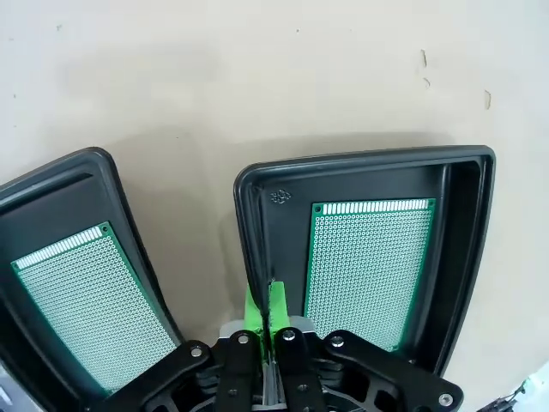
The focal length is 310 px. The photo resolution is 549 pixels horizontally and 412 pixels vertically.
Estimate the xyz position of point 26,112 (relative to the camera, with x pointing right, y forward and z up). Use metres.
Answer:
(-0.125, 0.115, 0.049)

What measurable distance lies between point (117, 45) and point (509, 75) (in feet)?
0.784

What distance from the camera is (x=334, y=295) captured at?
0.549ft

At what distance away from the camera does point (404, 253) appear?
164mm

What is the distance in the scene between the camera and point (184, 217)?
0.148 meters

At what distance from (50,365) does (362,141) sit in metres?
0.252

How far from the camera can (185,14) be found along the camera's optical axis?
0.118 metres

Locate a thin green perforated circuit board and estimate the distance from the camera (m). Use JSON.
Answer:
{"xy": [367, 266], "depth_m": 0.164}

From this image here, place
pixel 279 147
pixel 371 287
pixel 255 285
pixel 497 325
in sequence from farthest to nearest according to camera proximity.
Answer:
pixel 497 325
pixel 371 287
pixel 279 147
pixel 255 285

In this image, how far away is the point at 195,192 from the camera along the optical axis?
145mm

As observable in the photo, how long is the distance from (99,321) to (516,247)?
318 mm

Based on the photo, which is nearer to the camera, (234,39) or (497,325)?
(234,39)

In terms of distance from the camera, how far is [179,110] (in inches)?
5.19

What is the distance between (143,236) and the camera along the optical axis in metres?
0.147

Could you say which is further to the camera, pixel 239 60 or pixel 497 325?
pixel 497 325

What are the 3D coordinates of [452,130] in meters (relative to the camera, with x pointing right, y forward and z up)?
(0.106, 0.160, 0.047)

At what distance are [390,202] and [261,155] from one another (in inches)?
2.75

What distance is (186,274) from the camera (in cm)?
15.8
